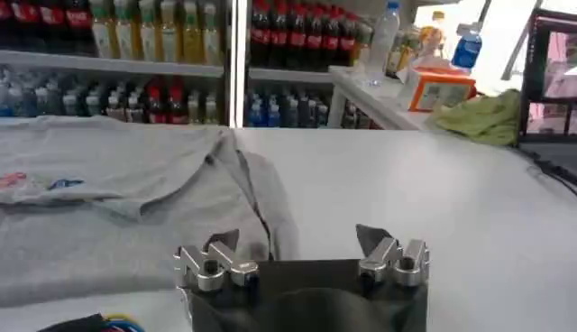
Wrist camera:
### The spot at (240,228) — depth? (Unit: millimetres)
282 mm.

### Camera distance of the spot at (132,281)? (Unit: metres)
0.219 m.

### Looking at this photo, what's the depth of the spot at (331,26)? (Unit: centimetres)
116.7 cm.

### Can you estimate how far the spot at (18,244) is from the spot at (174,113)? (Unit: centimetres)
101.0 cm.

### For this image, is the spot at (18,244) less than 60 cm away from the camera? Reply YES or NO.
YES.

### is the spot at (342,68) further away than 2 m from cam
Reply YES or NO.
NO.

